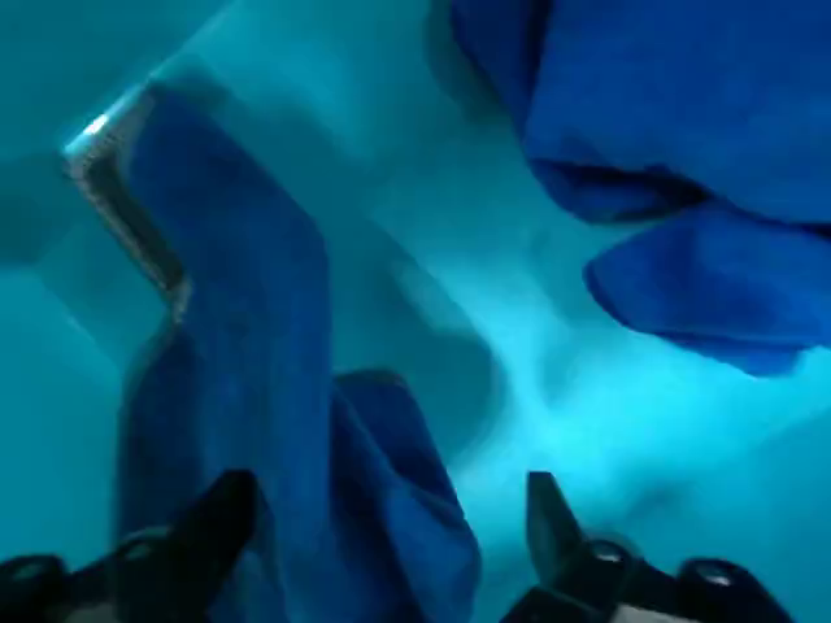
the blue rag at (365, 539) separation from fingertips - 1.3 in
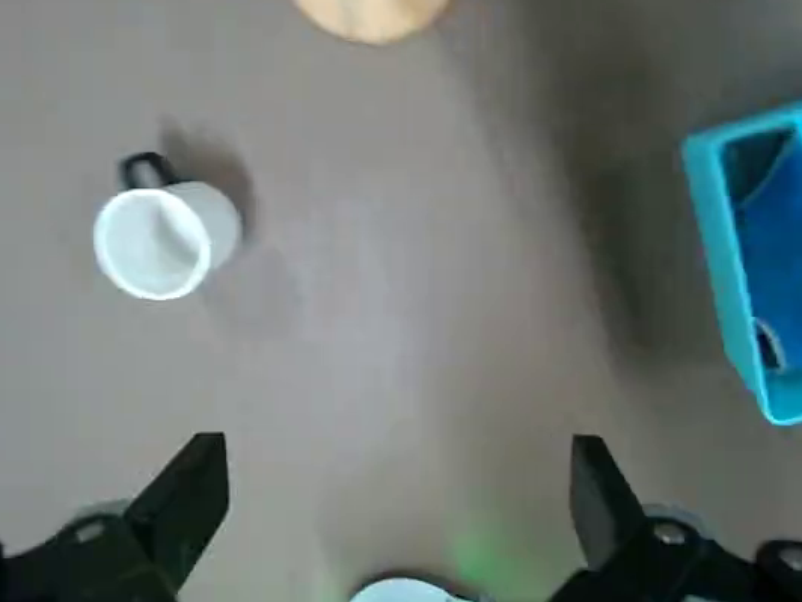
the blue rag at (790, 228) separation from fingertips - 17.6 in
